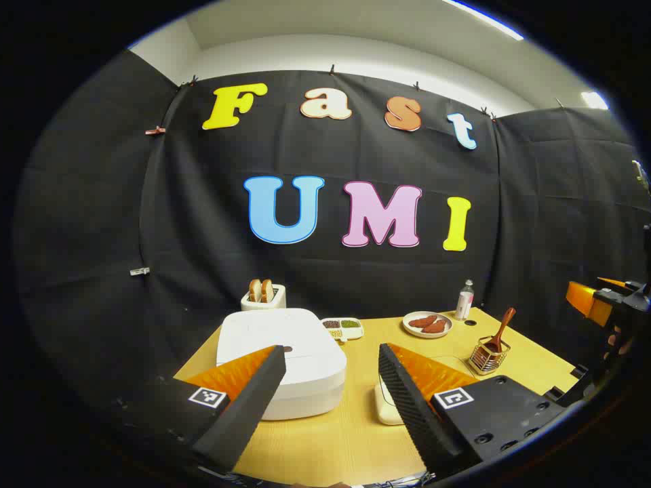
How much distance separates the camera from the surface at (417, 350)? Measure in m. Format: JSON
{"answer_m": 0.578}
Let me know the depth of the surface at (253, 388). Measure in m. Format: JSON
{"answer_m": 0.076}
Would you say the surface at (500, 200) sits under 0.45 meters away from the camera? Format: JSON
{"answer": false}
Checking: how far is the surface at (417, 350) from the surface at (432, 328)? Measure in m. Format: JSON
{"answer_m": 0.156}
